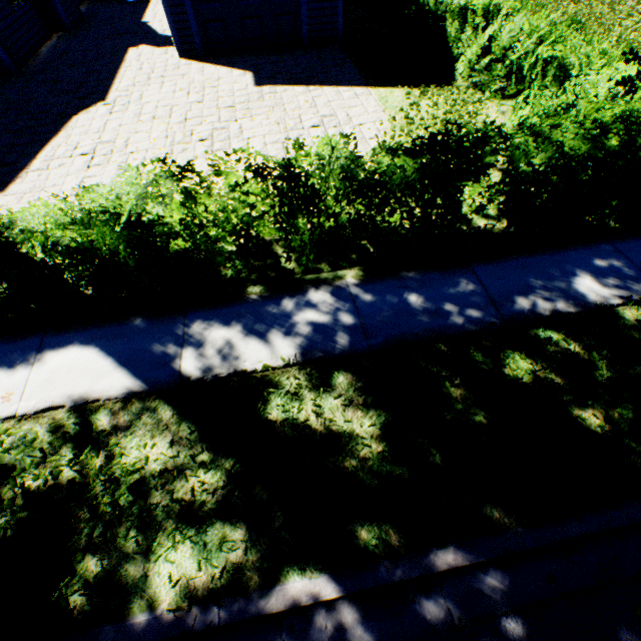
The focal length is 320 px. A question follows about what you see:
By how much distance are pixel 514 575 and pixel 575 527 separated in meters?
0.68

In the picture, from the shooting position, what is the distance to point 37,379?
376cm

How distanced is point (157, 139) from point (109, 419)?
254 inches

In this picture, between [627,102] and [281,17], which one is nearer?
[627,102]

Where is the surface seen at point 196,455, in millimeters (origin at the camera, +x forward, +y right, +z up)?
(3191, -1232, -1341)

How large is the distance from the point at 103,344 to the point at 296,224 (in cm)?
286

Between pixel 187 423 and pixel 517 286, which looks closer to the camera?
pixel 187 423

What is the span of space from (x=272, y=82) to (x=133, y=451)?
9.64 metres

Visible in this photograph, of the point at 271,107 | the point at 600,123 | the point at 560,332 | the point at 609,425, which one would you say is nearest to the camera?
the point at 609,425

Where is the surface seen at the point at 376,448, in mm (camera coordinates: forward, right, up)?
(3207, 556, -1278)

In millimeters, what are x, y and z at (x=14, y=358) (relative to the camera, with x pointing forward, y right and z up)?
(3930, -3752, -461)

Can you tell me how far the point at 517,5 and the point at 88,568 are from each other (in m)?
12.2

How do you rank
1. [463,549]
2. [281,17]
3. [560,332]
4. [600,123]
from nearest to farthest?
[463,549] → [560,332] → [600,123] → [281,17]

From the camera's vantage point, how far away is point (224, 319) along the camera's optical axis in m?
4.17

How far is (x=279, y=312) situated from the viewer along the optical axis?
4.21 metres

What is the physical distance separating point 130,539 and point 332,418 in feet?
6.83

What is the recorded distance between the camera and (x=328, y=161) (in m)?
3.67

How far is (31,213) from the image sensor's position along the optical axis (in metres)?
3.67

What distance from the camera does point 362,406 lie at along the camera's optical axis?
3.46 m

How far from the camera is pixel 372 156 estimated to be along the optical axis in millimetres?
4387

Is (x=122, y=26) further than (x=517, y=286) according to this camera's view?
Yes

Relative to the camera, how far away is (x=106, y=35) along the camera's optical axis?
11719 millimetres

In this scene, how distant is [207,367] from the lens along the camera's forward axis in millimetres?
3785
